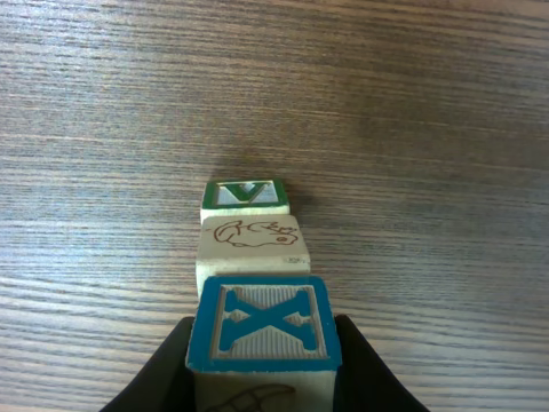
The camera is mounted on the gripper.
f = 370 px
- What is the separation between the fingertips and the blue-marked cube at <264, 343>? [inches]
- My estimate: 0.9 in.
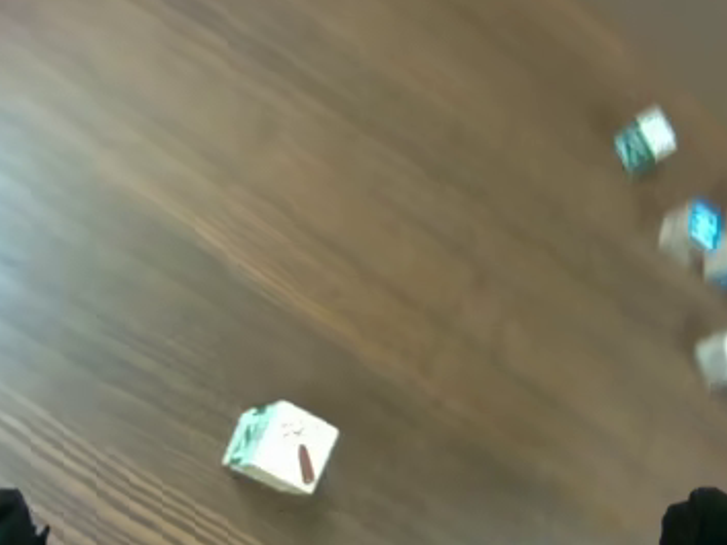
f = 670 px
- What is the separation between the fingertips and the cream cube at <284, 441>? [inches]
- My estimate: 7.6 in.
